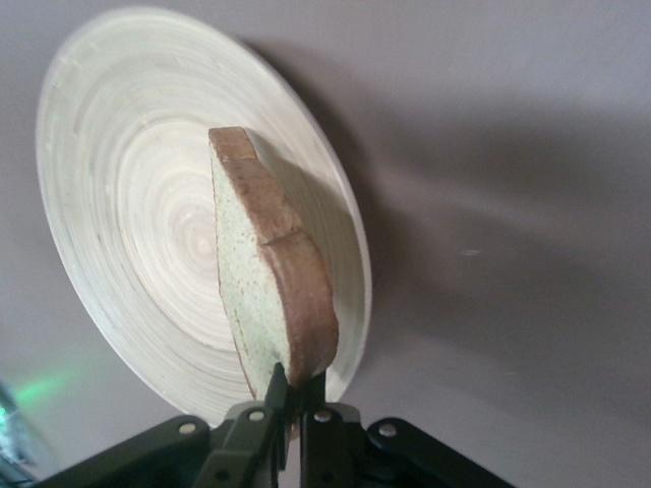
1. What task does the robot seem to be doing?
Handling a slice of bread at a plate
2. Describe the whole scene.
A black gripper is at the end of a slice of white bread with a brown crust, in front of a round, pale plate with a swirled ring pattern. The plate rests on a plain greyish surface with soft shadows to its right. A green glow shows near the lower left edge.
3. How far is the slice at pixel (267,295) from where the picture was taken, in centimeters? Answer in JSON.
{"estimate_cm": 14.7}
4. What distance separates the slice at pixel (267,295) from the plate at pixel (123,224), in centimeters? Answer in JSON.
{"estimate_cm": 23.1}
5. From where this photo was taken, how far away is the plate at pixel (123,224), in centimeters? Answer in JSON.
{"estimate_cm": 32.3}
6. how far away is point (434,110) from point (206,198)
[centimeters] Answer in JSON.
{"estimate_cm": 16.2}
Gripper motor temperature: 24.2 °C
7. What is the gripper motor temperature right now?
The gripper motor temperature is 24.2 °C.
